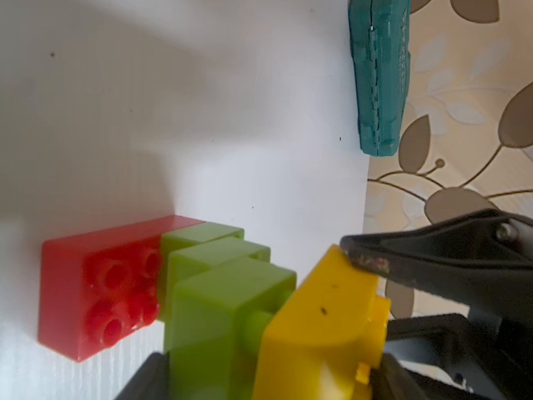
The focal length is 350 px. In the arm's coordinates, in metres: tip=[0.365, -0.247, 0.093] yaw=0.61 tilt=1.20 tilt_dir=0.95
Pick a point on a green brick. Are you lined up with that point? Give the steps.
Green brick: pixel (222, 321)
Where the gripper would land if lowered vertically: (128, 328)
Offset right in the picture ~ -0.014 m, ignoring height (the point only appears right of the landing spot because of the viewpoint)
Offset up in the picture ~ 0.020 m
Picture right, in the arm's axes = (cos(yaw), sin(yaw)) = (cos(0.61), sin(0.61)) = (0.820, 0.573)
Picture up, in the arm's axes = (-sin(yaw), cos(yaw)) = (-0.573, 0.820)
Move = offset right * picture right + offset up * picture up = -0.014 * (0.820, 0.573) + 0.020 * (-0.573, 0.820) = (-0.023, 0.008) m
Target = tip + move = (0.365, -0.247) + (-0.023, 0.008) = (0.342, -0.239) m
Length of the move = sqrt((-0.023)**2 + 0.008**2) = 0.024 m
Lined up (within 0.02 m)? 0.024 >= 0.02, so no
